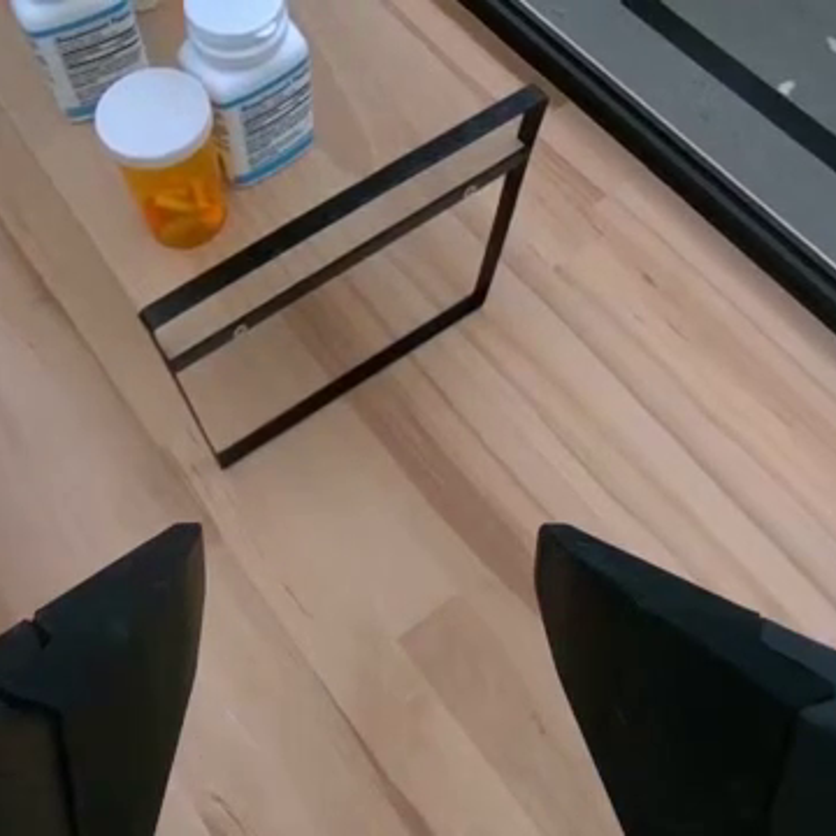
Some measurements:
the orange medicine bottle at (156, 119) grip opening: 3.9 cm.
viewer distance to the white bottle at (244, 54): 29.2 cm.
length of the orange medicine bottle at (156, 119): 7.3 cm.
the orange medicine bottle at (156, 119) distance from the white bottle at (244, 54): 4.2 cm.
the orange medicine bottle at (156, 119) camera distance: 29.2 cm.
